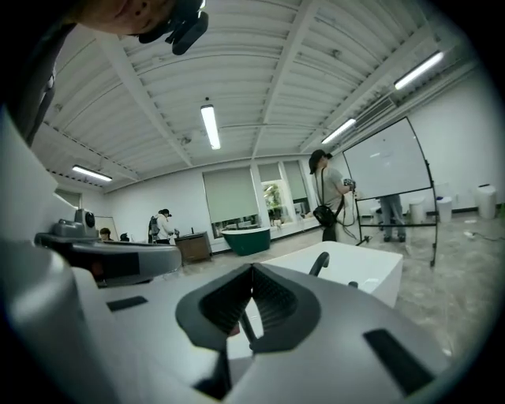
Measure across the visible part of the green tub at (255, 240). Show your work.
Real span ~ 102.6 cm
Edges: (228, 243), (270, 240)
Apparent span = sqrt((270 - 228)**2 + (243 - 240)**2) = 42 px
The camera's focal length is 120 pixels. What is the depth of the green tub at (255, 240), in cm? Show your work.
Distance from the camera = focal length * real span / apparent span = 120 * 102.6 / 42 = 293.1 cm
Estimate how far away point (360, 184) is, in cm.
153.2
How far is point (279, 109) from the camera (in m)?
1.97
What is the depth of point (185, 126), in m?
1.89
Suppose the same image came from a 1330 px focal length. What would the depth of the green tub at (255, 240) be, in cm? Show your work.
Distance from the camera = focal length * real span / apparent span = 1330 * 102.6 / 42 = 3249.0 cm
